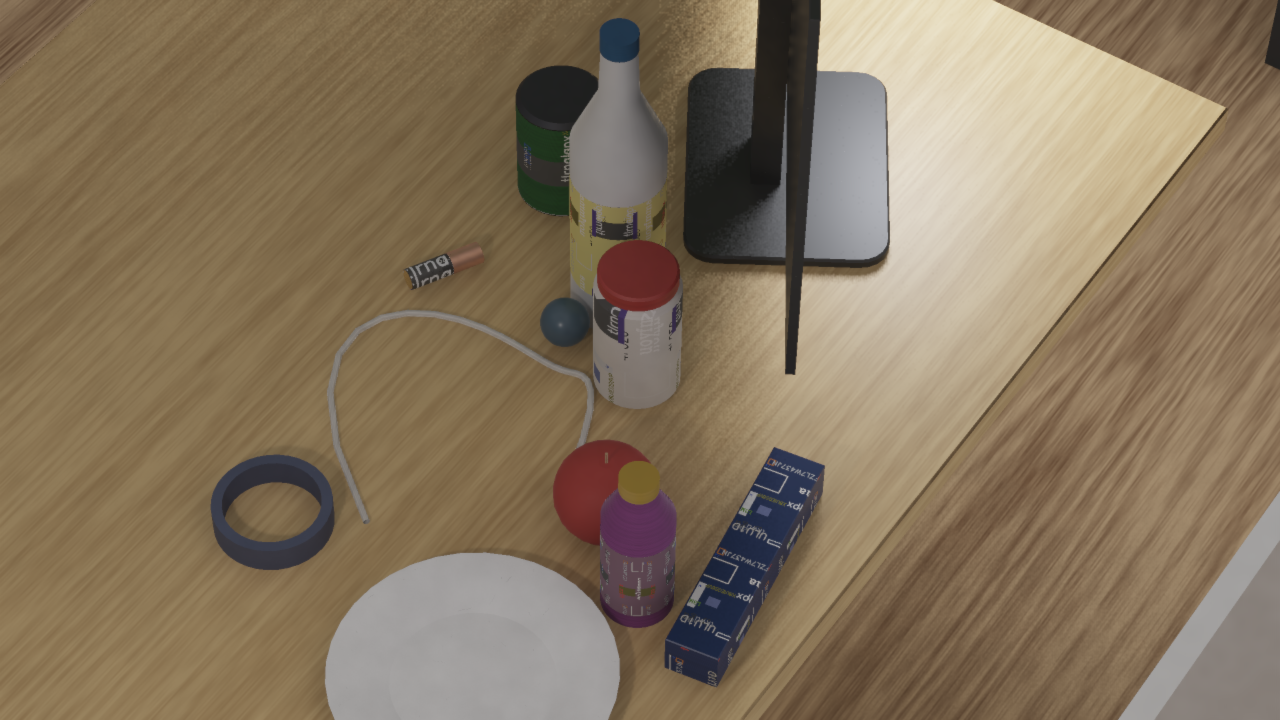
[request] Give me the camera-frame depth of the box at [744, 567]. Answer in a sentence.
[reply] The depth is 8.3 feet.
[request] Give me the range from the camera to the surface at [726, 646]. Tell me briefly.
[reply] Approximately 8.1 feet.
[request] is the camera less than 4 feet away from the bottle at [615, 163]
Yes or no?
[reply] no
